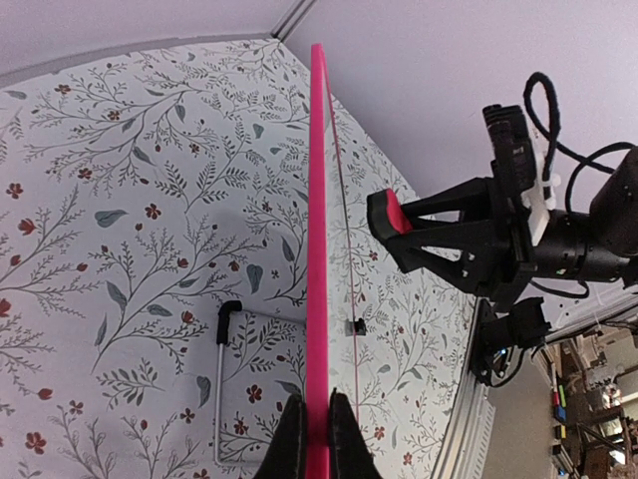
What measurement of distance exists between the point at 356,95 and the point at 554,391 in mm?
986

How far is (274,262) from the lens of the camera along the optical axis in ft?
1.239

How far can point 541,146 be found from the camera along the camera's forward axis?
167 mm

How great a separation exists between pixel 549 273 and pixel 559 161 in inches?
19.64

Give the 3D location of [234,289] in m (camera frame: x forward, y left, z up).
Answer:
(0.330, 0.081, -0.055)

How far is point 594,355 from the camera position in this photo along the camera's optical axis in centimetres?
101.0

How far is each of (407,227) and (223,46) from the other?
47.8 centimetres

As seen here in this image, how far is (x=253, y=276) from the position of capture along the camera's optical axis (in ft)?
1.153

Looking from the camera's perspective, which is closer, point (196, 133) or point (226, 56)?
point (196, 133)

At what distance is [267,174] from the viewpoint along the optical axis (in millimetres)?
438

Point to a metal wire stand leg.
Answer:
(219, 383)

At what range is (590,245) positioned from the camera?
200 millimetres

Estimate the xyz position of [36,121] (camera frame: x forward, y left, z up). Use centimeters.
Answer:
(25.8, 29.2, 11.9)

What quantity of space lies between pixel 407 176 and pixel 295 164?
13.79 inches

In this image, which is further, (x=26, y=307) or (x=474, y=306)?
(x=474, y=306)

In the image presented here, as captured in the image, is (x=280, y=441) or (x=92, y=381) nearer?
(x=280, y=441)

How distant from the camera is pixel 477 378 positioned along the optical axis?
525 mm

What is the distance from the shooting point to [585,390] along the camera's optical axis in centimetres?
73.6
